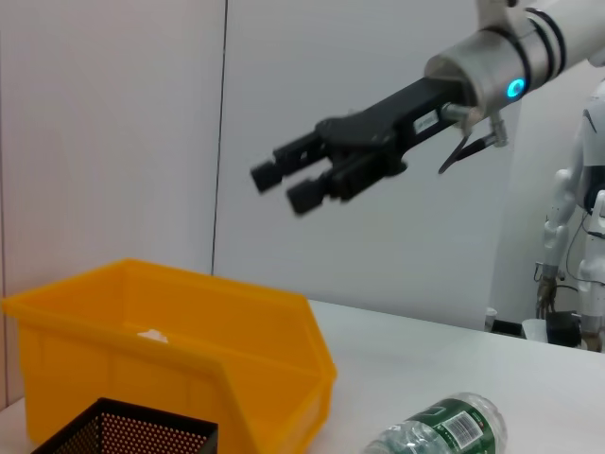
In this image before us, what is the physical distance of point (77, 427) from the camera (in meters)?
0.298

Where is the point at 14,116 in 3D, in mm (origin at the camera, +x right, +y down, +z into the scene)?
(-221, -89, 457)

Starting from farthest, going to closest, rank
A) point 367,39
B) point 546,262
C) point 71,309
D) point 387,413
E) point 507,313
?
point 507,313, point 546,262, point 367,39, point 387,413, point 71,309

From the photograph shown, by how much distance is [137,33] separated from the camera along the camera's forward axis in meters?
0.597

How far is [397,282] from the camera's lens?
0.795m

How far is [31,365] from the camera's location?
42.2 centimetres

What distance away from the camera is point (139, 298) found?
0.526 m

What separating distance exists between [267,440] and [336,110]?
454 mm

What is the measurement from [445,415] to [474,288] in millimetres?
373

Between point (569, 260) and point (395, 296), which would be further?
point (569, 260)

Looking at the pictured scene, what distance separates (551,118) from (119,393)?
230.0 centimetres

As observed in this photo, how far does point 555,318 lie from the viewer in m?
2.005

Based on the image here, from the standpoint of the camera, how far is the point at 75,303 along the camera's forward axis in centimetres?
47.2

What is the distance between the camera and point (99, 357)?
393 millimetres

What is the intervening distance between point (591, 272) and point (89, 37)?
1.578 m

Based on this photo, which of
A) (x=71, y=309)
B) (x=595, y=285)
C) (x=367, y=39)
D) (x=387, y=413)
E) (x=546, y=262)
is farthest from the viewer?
(x=546, y=262)

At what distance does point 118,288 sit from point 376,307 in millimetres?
399

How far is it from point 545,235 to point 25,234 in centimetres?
209.0

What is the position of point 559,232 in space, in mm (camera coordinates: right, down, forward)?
(980, 10, 2164)

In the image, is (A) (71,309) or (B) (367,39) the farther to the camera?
(B) (367,39)

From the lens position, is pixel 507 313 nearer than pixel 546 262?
No

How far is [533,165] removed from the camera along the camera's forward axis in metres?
2.373

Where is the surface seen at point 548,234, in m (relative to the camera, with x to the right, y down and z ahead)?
(0.956, 0.018, 2.196)
